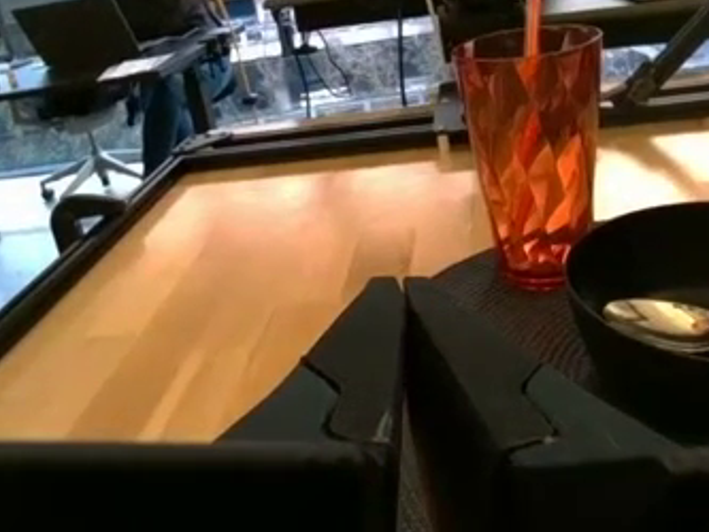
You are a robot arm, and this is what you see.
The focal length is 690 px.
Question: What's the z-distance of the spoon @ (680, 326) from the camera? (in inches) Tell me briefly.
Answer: Measured from the camera, the spoon @ (680, 326) is 13.6 in away.

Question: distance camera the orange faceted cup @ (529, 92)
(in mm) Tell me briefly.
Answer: The orange faceted cup @ (529, 92) sits 390 mm from the camera.

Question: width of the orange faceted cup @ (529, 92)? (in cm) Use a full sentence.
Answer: The width across the orange faceted cup @ (529, 92) works out to 7.1 cm.

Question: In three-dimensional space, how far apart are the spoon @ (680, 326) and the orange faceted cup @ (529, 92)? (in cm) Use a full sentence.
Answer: The segment joining the spoon @ (680, 326) and the orange faceted cup @ (529, 92) has a length of 14.7 cm.

